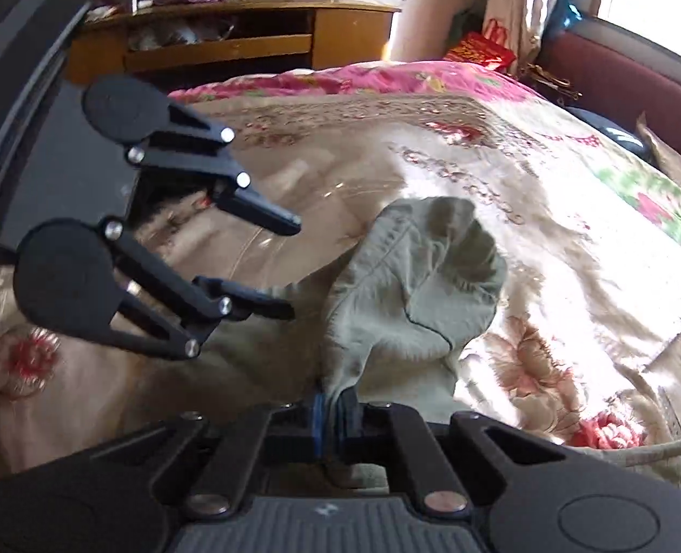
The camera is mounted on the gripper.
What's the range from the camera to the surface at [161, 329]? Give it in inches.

Measured from the camera, the surface at [161, 329] is 6.3 inches away.

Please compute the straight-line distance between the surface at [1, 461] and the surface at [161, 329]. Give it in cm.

Straight-line distance, the surface at [1, 461] to the surface at [161, 329]: 16.9 centimetres.

